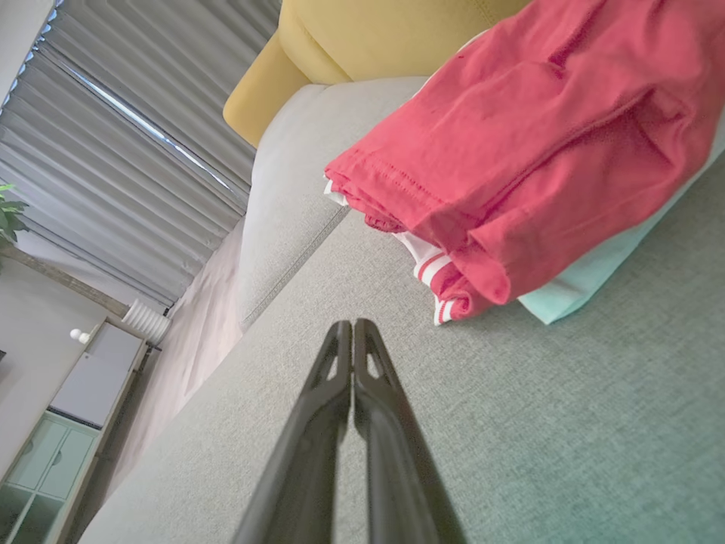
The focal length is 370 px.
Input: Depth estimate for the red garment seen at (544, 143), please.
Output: I'd estimate 5.4 inches.
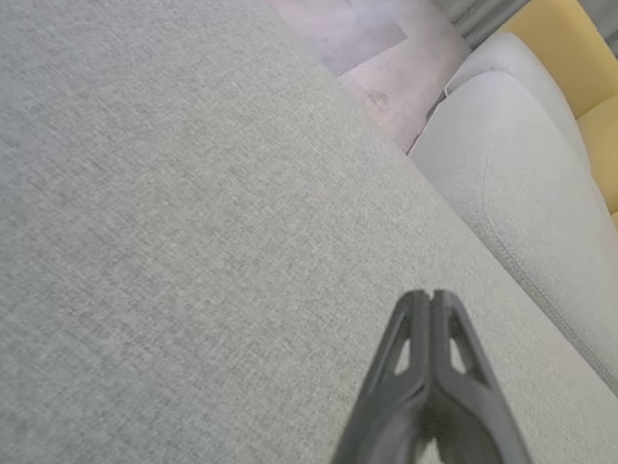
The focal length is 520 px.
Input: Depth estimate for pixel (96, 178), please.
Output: I'd estimate 7.4 inches.
